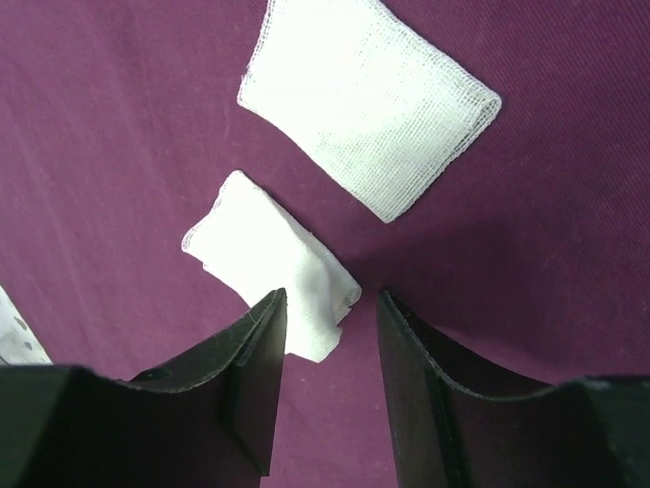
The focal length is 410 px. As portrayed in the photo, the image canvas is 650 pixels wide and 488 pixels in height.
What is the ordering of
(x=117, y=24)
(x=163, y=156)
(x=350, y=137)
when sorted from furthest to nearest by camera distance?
(x=163, y=156)
(x=117, y=24)
(x=350, y=137)

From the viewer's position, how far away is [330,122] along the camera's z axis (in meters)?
0.12

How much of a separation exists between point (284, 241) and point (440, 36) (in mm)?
87

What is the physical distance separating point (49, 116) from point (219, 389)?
0.20 meters

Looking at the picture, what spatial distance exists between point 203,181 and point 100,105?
0.195ft

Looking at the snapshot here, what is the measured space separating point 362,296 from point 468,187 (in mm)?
60

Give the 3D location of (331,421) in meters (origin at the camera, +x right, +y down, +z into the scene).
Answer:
(0.003, 0.089, 0.201)

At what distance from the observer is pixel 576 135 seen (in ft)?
0.31

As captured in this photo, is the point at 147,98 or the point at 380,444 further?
the point at 380,444

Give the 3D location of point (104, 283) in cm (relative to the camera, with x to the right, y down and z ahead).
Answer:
(-14.0, 2.5, 25.9)

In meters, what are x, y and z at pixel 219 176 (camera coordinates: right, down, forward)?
(-0.042, -0.026, 0.162)

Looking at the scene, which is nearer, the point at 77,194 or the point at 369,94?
the point at 369,94

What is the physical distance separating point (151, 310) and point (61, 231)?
0.254 ft

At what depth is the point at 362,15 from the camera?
106mm

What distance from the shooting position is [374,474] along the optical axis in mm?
204

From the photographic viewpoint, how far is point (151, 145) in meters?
0.17

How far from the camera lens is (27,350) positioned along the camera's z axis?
0.44m

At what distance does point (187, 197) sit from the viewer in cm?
17.7

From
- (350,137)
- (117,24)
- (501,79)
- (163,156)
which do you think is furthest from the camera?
(163,156)

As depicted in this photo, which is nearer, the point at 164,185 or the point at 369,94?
the point at 369,94

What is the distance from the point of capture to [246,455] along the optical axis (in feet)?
0.28

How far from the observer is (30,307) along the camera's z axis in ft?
1.17

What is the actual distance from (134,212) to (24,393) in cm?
18.6
